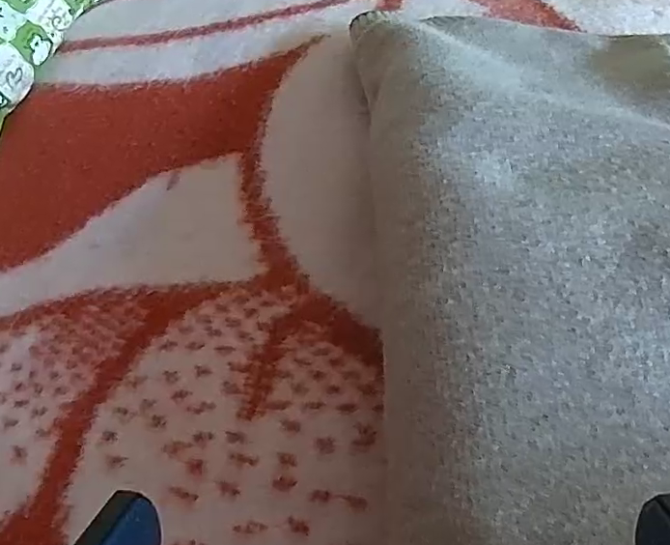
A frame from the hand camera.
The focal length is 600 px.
**Question:** Which one is more in the foreground, the spot at pixel <430, 393> or the spot at pixel <54, 338>? Answer in JSON.
**Answer:** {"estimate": "spot at pixel <430, 393>"}

**Question:** Which one is more in the foreground, the spot at pixel <250, 256> or the spot at pixel <58, 174>? Answer in JSON.
**Answer:** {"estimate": "spot at pixel <250, 256>"}

**Question:** Which one is more in the foreground, the spot at pixel <77, 417> or the spot at pixel <295, 16>? Answer in JSON.
**Answer:** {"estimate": "spot at pixel <77, 417>"}

**Question:** What depth does the camera see the spot at pixel <138, 279> at in inches? Answer in JSON.
**Answer:** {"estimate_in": 11.0}

**Question:** Now find how far the spot at pixel <54, 338> is from the spot at pixel <295, 16>. (in inches) Answer in JSON.
**Answer:** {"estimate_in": 11.1}

